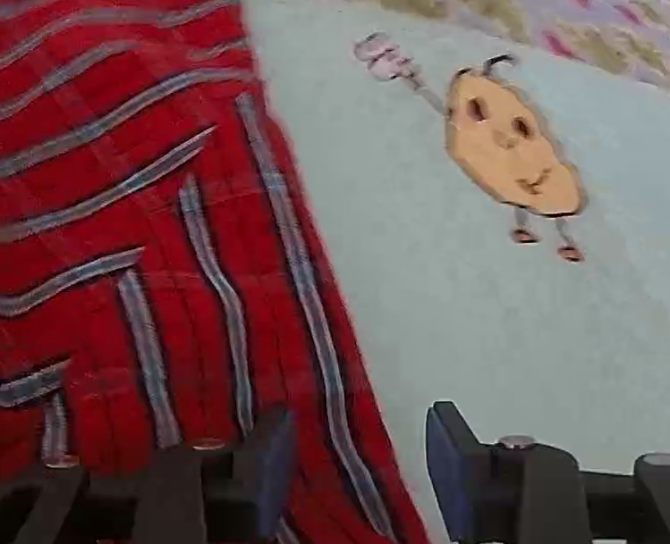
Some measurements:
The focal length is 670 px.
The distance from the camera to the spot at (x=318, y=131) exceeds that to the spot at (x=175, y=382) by 0.093m.
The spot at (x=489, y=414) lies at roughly 0.198m from the camera.
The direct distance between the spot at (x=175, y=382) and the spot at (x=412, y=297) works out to 0.089m.
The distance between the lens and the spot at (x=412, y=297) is 0.216m.
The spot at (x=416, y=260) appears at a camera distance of 0.227m.
